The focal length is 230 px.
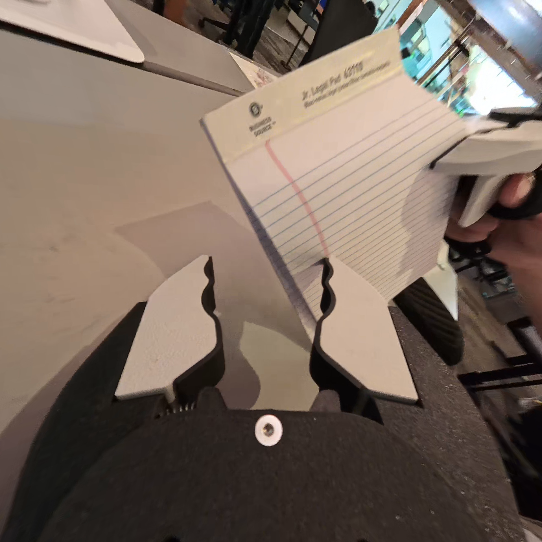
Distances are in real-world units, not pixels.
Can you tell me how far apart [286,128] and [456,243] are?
0.20 m

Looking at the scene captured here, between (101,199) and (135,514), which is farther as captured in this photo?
(101,199)

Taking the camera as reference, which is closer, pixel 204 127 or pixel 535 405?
pixel 204 127

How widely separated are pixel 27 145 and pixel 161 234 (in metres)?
0.10

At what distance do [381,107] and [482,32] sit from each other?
7171mm

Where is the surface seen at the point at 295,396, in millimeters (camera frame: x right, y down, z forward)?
(19, 96, 175)

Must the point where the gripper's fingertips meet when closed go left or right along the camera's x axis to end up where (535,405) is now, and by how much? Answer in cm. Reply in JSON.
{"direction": "right", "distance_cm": 149.5}

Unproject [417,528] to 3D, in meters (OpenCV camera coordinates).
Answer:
(0.024, 0.043, 0.038)

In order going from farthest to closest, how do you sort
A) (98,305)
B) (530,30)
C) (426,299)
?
(530,30) → (426,299) → (98,305)

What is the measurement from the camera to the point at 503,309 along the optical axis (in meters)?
3.30

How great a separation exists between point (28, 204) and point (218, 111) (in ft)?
0.43

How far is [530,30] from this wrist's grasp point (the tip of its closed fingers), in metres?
6.76

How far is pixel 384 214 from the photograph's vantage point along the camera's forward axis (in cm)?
13.7

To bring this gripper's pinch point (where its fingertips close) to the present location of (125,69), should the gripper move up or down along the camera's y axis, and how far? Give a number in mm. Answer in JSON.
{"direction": "up", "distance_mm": 223}

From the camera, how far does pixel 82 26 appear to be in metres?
0.25

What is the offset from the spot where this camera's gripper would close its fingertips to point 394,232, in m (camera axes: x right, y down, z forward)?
(0.081, -0.017, 0.003)

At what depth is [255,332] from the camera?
0.18 metres

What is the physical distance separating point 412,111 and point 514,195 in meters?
0.08

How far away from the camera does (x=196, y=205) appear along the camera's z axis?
21.6cm

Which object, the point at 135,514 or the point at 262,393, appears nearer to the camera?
the point at 135,514

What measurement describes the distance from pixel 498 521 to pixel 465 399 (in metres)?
0.02

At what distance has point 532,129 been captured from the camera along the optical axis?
0.435 ft

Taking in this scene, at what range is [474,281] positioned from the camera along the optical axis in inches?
148.34

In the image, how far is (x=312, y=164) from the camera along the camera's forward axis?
121 mm

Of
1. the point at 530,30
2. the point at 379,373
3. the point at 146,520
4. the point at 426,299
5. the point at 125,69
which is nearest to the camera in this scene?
the point at 146,520

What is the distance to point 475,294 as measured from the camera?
133.39 inches

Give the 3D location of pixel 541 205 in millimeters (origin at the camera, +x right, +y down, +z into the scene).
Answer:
(168, -41, 141)
